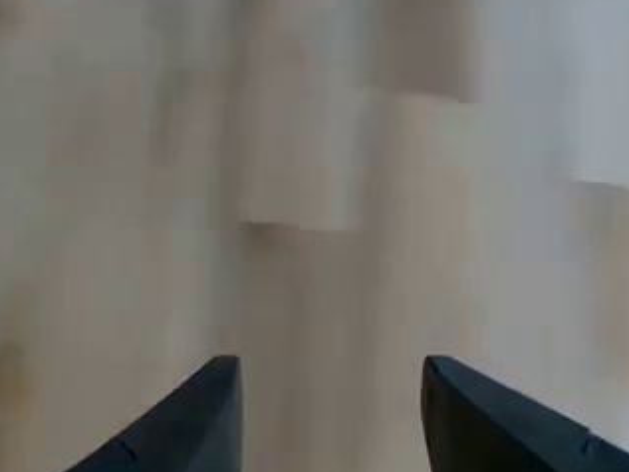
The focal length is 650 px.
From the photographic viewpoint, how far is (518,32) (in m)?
0.232

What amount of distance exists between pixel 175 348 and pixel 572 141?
15.5 centimetres

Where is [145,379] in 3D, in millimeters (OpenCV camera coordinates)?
(-44, 37, 164)

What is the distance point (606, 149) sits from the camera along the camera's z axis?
0.780ft

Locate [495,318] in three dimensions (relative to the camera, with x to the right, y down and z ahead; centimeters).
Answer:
(5.7, 2.6, 20.7)

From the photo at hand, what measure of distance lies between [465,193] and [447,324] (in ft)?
0.141

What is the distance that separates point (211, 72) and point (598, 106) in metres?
0.142

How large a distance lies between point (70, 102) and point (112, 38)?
0.022m

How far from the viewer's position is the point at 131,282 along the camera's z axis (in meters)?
0.167

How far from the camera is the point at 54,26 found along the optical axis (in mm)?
172

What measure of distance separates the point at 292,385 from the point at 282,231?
1.72 inches

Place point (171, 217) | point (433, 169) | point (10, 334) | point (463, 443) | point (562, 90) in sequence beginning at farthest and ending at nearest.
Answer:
point (562, 90) → point (433, 169) → point (171, 217) → point (10, 334) → point (463, 443)

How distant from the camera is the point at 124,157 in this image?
0.173 m

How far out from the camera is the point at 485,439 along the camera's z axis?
81 millimetres

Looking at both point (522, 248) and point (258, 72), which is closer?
point (258, 72)

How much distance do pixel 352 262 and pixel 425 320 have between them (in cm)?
2.9

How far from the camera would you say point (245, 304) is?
0.178m

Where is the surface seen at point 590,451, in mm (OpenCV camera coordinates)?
(30, 24, 71)

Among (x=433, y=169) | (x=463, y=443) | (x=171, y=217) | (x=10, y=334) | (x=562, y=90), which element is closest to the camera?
(x=463, y=443)

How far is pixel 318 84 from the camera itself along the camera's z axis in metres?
0.199

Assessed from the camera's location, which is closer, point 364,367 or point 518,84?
point 364,367

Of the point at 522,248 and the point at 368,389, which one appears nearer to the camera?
the point at 368,389

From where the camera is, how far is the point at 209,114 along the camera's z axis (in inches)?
7.24
